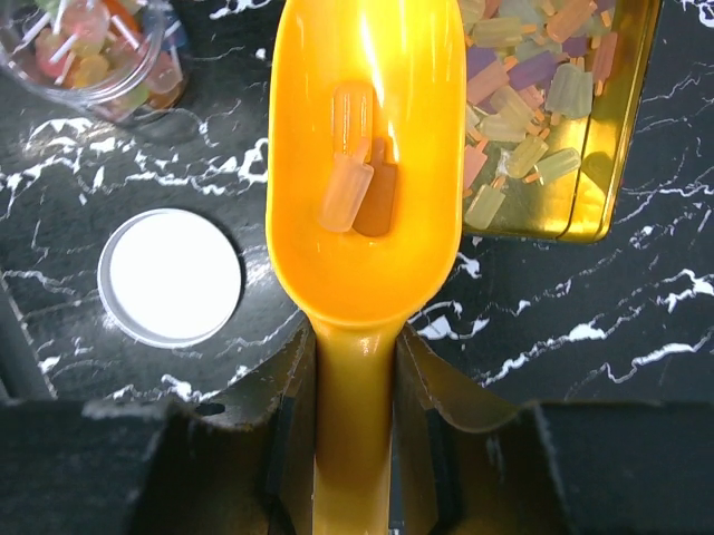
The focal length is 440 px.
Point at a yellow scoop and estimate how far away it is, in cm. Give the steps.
Location: (358, 284)
Opposite edges: (274, 264), (449, 269)
Span in the image = √((449 - 274)² + (269 - 264)²) = 175 px
Physical span ≈ 4.8 cm
Distance from the camera = focal length · physical span / span in the image = 440 · 4.8 / 175 = 12.1 cm
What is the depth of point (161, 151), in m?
0.269
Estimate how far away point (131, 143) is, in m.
0.266
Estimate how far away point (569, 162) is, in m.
0.273
